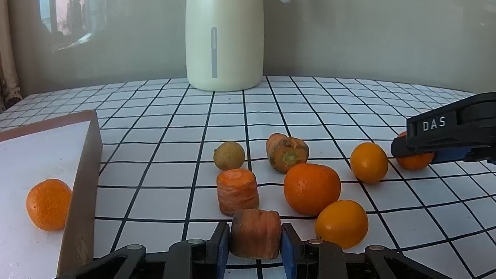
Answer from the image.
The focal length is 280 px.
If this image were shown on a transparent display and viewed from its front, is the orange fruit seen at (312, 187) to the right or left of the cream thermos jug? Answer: right
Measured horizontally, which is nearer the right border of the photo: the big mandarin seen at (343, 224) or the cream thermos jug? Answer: the big mandarin
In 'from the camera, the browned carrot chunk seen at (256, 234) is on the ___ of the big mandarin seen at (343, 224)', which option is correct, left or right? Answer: left
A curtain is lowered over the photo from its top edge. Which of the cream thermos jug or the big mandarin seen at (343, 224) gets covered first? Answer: the cream thermos jug
